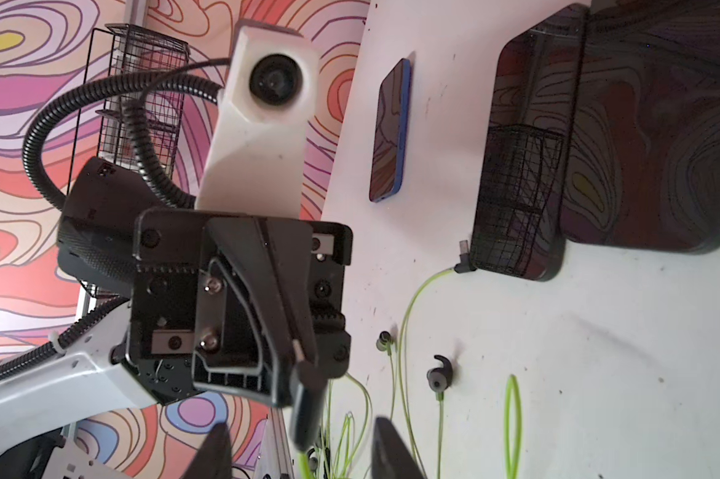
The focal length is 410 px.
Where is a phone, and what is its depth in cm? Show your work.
Location: (395, 88)
Endpoints: (384, 198), (396, 65)
Apparent span = sqrt((396 - 384)**2 + (198 - 65)**2) = 134 px
Physical span ~ 15.5 cm
Depth = focal length * physical span / apparent span = 410 * 15.5 / 134 = 47.4 cm
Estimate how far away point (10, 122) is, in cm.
67.2
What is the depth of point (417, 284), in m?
0.367
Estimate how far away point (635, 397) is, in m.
0.175
